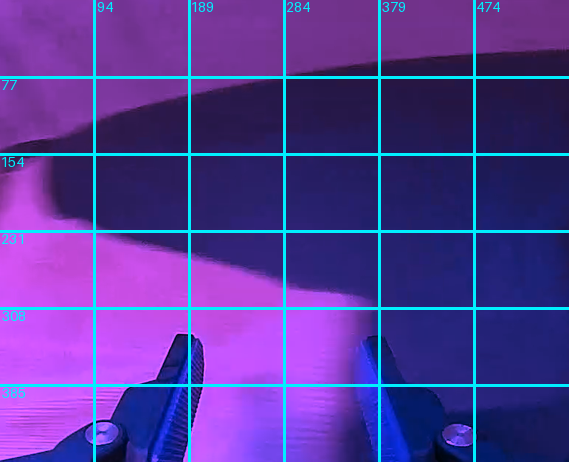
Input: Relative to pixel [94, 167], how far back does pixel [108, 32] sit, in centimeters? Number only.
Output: 15.0
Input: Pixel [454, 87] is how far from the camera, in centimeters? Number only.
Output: 26.9
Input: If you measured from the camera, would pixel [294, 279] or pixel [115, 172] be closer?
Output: pixel [294, 279]
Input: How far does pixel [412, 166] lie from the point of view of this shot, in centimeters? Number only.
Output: 23.8
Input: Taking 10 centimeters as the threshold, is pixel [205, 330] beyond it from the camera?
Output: Yes
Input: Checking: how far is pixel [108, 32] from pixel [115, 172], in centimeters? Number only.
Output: 25.4
